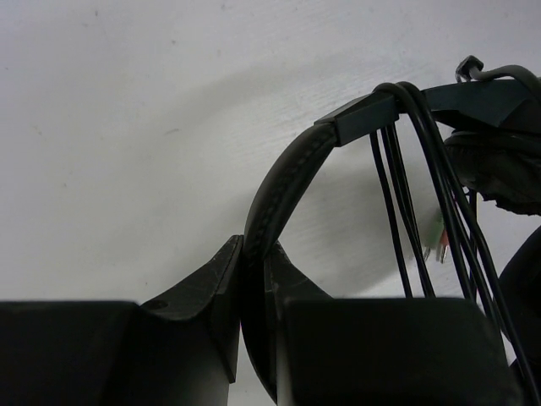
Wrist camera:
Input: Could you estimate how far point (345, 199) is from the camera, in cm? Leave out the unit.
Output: 25.0
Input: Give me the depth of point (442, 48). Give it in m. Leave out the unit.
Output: 0.248
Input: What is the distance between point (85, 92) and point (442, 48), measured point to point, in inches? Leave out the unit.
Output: 10.6
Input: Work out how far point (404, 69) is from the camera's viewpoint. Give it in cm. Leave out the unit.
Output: 24.8
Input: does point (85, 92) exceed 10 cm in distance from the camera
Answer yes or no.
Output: Yes.
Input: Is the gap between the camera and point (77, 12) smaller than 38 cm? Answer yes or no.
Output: Yes.
